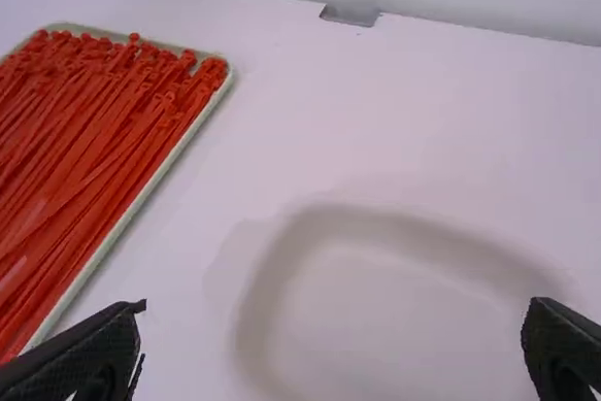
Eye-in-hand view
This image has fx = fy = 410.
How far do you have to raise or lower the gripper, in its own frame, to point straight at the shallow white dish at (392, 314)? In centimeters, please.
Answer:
down: 12.3
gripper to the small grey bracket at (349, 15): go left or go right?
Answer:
right
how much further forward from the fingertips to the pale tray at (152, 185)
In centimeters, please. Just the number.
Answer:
21.7
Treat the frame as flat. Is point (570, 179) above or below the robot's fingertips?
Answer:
above
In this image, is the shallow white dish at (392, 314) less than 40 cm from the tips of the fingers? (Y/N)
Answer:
Y
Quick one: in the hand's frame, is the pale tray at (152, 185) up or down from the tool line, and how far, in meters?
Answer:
down: 0.076
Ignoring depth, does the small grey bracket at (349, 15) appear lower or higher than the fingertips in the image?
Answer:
higher
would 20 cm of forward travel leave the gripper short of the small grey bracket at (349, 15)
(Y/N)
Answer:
Y
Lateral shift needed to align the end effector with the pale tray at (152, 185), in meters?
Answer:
left: 0.146
